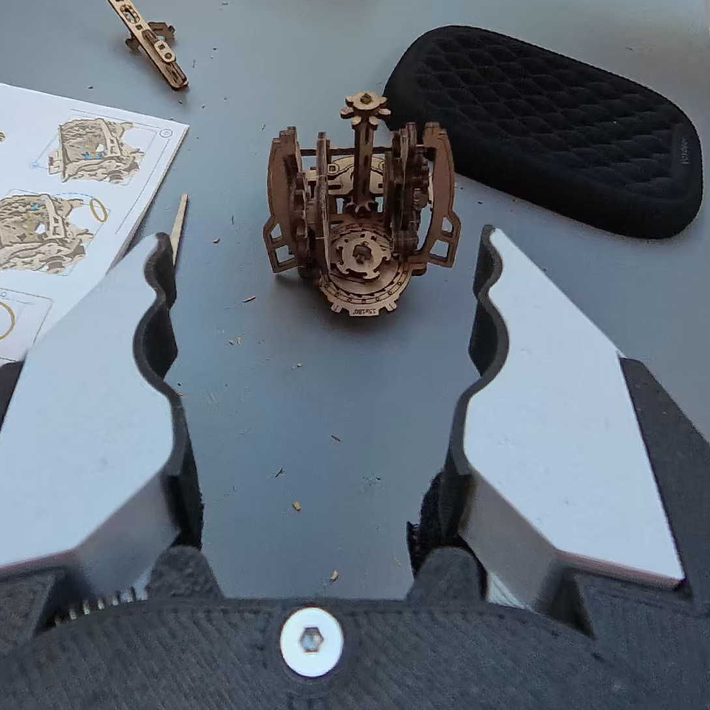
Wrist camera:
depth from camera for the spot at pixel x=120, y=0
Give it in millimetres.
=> 265 mm
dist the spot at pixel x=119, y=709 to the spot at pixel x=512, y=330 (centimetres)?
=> 7.6 cm
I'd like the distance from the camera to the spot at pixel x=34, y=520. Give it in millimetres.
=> 67 mm
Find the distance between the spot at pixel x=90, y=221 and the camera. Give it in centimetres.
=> 21.5 cm
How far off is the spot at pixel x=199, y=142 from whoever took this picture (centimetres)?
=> 25.2 cm
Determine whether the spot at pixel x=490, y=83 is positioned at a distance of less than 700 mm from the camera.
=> Yes
